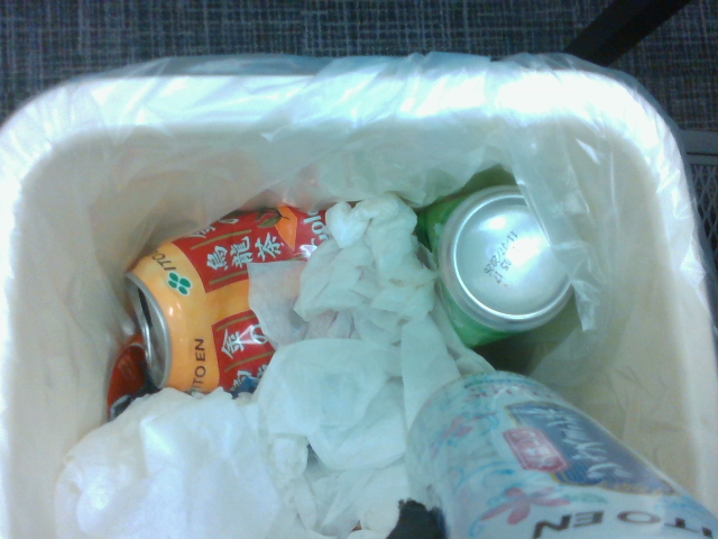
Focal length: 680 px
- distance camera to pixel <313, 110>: 21.1 centimeters.
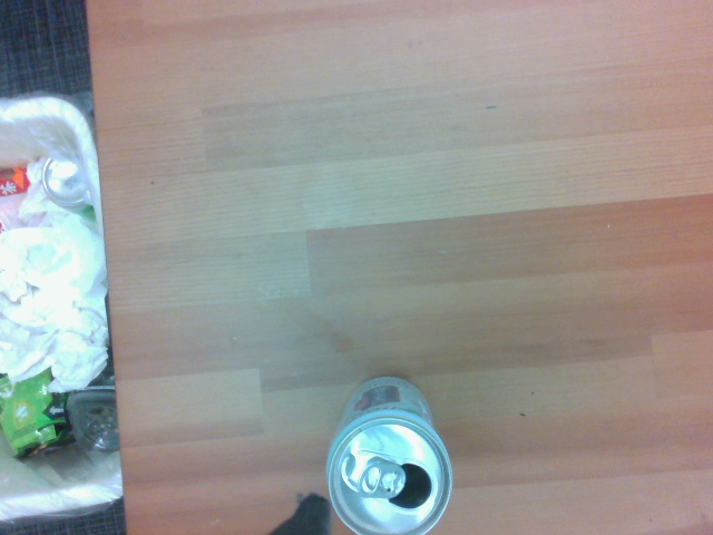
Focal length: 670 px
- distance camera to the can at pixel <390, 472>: 29.0 centimeters.
